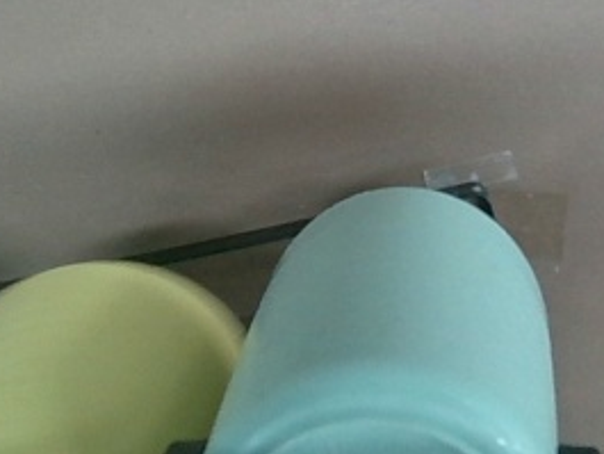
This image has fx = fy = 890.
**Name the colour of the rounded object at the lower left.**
Yellow-green

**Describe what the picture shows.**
A pale mint cup-like object and a rounded yellow-green object sit close together in front of a plain brownish surface with a dark strip and some clear tape.

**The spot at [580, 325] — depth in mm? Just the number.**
298

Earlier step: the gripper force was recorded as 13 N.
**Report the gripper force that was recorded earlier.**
The recorded gripper force was 13 N.

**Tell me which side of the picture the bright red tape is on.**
The tape is clear, not red; it's on the right.

